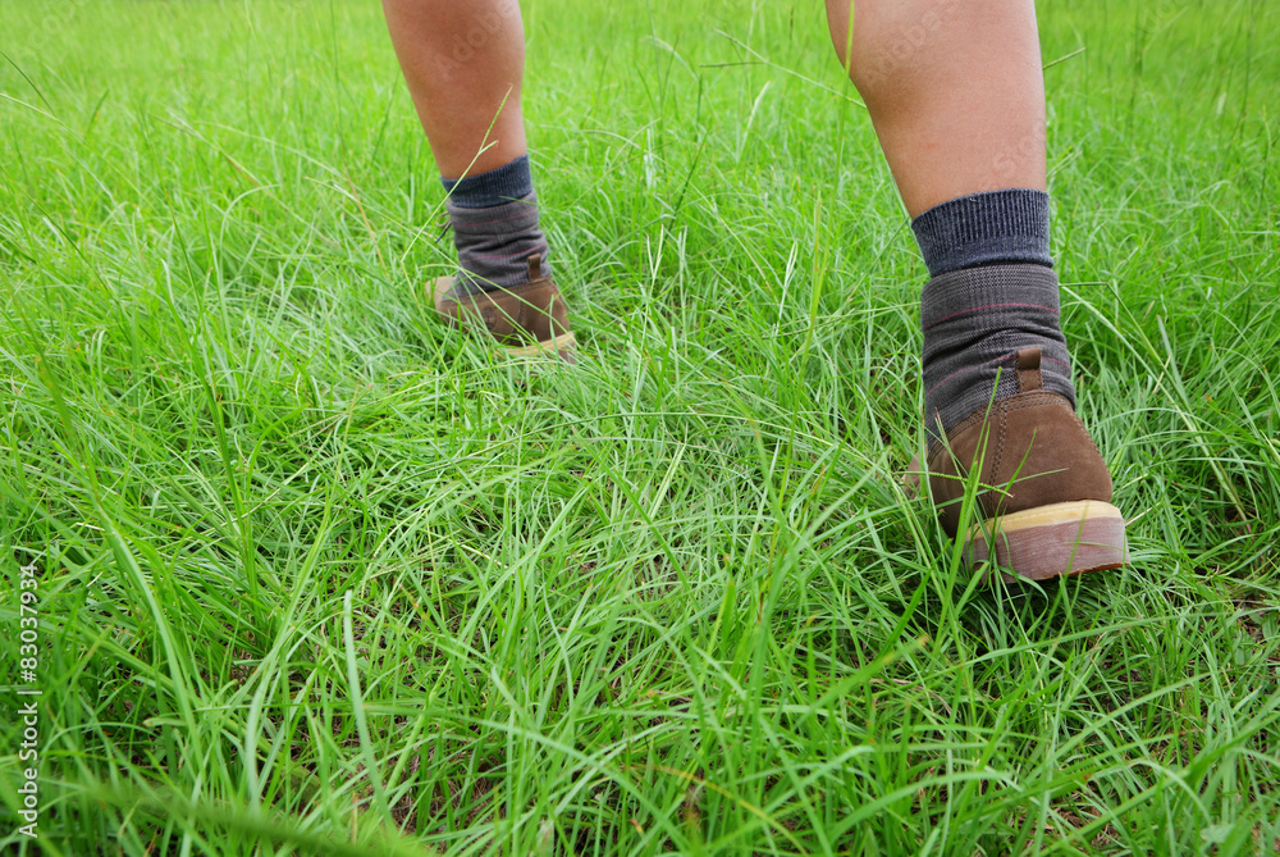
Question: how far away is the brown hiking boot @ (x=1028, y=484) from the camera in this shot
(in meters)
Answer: 0.423 meters

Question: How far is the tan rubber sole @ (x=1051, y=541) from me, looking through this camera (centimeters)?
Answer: 41.3 centimeters

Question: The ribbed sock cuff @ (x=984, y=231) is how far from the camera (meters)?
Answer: 0.445 meters

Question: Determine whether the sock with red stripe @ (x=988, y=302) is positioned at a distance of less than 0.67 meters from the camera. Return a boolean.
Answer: True

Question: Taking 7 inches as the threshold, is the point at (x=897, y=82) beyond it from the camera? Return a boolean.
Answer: True

